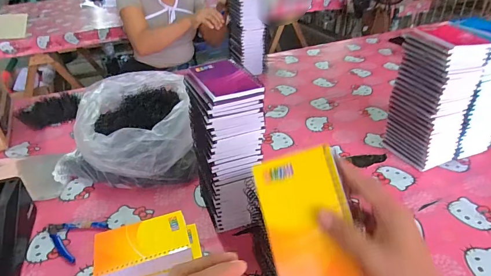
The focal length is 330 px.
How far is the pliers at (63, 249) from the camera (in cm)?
61.6
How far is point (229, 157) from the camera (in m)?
0.541
